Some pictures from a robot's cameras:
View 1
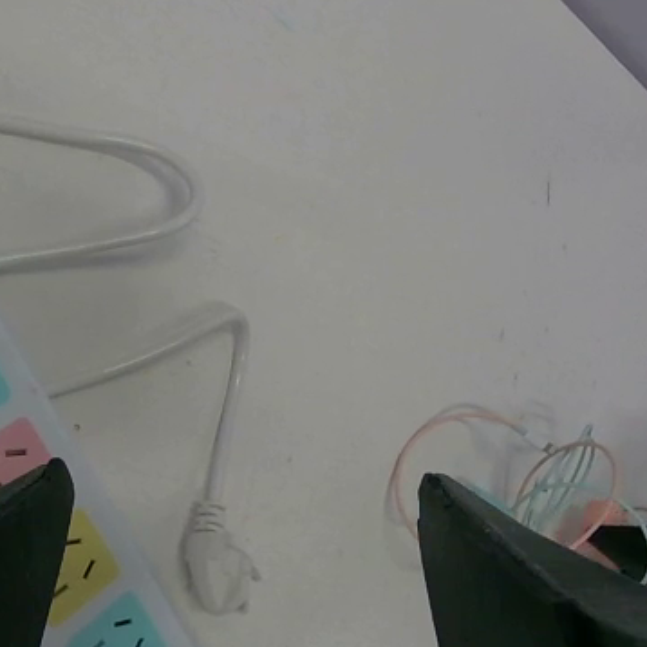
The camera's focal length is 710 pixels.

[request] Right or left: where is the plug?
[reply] left
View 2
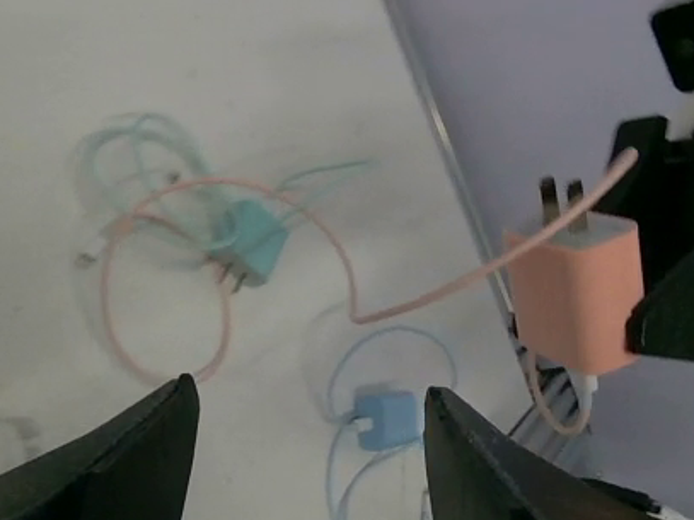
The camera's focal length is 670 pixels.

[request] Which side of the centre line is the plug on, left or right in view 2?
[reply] right
